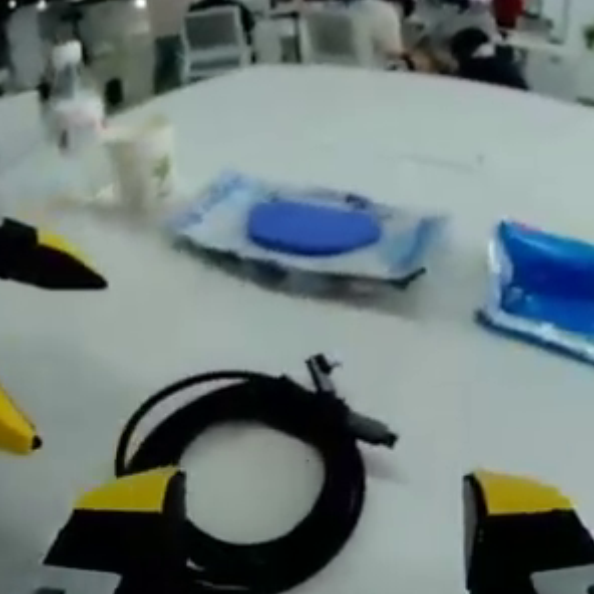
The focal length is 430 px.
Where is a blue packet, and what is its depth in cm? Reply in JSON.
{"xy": [574, 298], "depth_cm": 24.3}
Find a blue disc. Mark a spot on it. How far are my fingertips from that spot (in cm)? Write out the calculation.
Where the fingertips would meet: pixel (352, 464), depth: about 12.8 cm
Blue disc: pixel (289, 227), depth: about 32.0 cm
Forward = object depth - fingertip depth = 32.0 - 12.8 = 19.2 cm
Right of the fingertips: about -3.2 cm
Down from the fingertips: about -10.3 cm
Straight-line distance = sqrt(forward^2 + right^2 + down^2) = sqrt(19.2^2 + (-3.2)^2 + (-10.3)^2) = 22.0 cm
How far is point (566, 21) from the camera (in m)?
3.728
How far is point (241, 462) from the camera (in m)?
0.181
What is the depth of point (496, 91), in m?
0.827
